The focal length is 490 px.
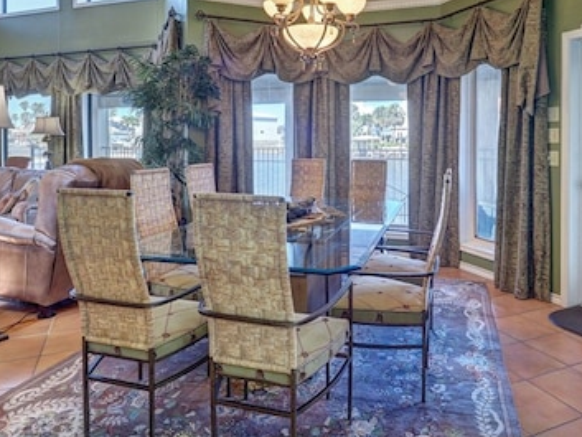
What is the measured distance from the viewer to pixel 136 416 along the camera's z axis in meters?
2.42

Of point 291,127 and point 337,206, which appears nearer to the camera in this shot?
point 337,206

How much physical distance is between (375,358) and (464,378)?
0.51 meters

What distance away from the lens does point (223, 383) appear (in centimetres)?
275

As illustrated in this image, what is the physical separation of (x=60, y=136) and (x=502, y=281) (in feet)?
19.2

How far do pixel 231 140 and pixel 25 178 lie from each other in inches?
112

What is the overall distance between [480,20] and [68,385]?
387 cm

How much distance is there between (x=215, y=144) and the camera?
4831 mm

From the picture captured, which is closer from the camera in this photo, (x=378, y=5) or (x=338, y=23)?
(x=338, y=23)

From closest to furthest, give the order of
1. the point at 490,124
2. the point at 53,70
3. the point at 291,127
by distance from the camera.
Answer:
the point at 490,124
the point at 291,127
the point at 53,70

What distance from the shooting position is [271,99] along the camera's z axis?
5.15 metres

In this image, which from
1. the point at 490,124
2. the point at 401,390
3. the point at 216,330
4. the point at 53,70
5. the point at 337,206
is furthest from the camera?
the point at 53,70

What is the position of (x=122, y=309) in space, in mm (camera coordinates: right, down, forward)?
(-675, 352, 2124)

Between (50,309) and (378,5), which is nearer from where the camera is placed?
(50,309)

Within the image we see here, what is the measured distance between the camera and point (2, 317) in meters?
3.78

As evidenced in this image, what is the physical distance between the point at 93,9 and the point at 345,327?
20.8ft

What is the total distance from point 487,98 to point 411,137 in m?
0.80

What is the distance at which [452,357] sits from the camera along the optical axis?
114 inches

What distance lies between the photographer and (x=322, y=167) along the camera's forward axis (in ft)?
13.6

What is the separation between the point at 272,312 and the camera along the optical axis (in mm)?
1851

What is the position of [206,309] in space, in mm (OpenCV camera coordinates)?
(-314, 333, 1974)

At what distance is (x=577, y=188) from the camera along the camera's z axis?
11.4 feet

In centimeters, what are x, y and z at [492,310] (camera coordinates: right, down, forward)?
(147, 65, 358)
